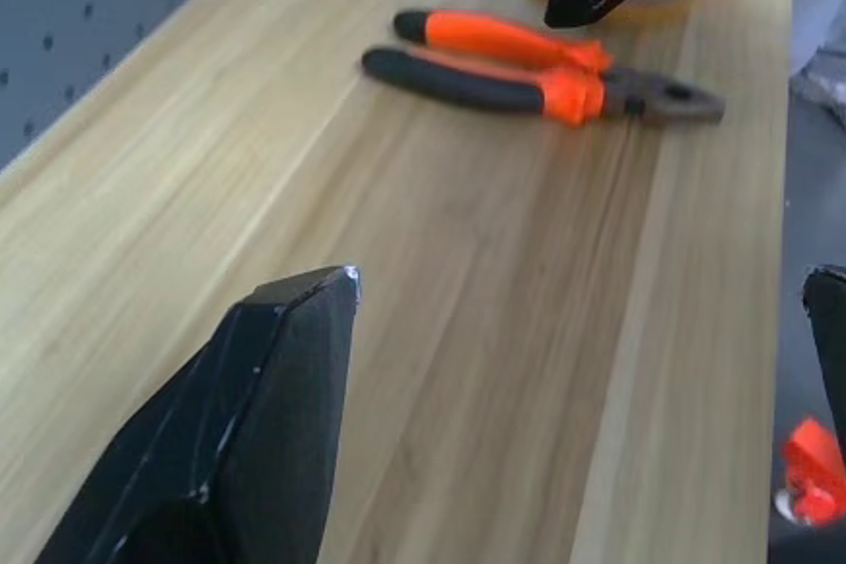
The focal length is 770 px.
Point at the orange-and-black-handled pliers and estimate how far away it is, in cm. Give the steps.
Position in the image: (545, 76)
Endpoints: (419, 46), (718, 119)
Span in pixels = sqrt((718 - 419)^2 + (119 - 46)^2) = 308 px
Physical span: about 14.7 cm
Distance = focal length * physical span / span in pixels = 770 * 14.7 / 308 = 36.8 cm
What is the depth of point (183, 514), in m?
0.060
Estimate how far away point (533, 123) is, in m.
0.348
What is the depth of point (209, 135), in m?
0.323
